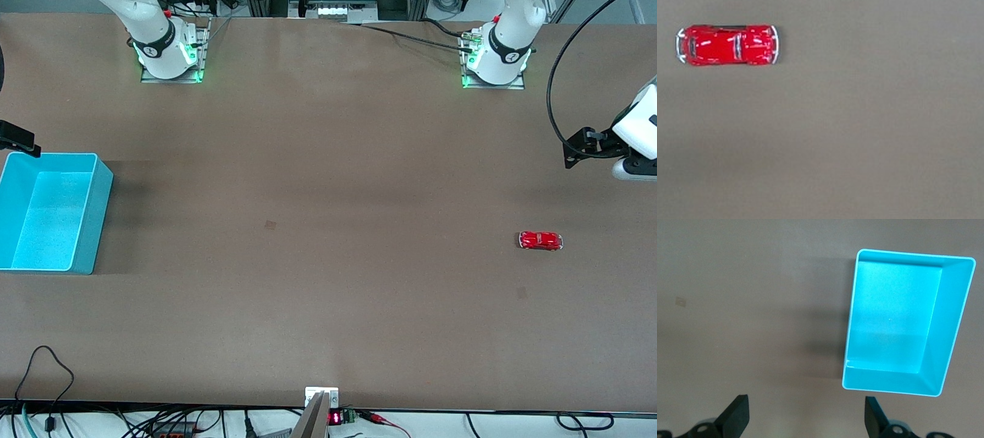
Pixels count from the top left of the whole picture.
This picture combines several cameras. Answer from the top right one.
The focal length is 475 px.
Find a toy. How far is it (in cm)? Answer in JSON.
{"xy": [727, 45], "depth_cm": 53.2}
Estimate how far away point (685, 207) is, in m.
0.589
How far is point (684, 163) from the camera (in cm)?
58.1
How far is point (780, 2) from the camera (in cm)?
54.8
